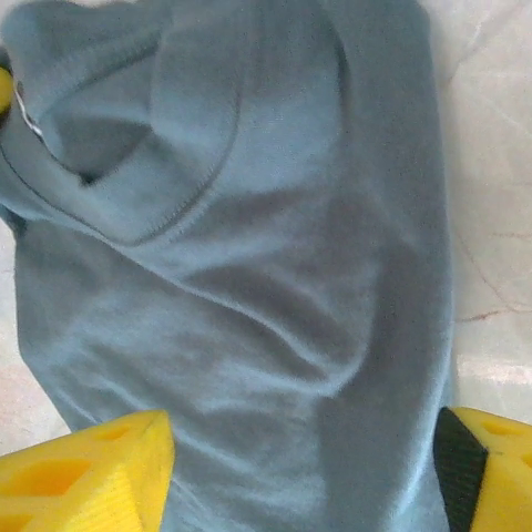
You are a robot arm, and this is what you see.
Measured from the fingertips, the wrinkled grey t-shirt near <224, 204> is 0.09 m away.
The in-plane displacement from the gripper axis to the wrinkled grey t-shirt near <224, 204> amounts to 0.03 m left and 0.02 m up.
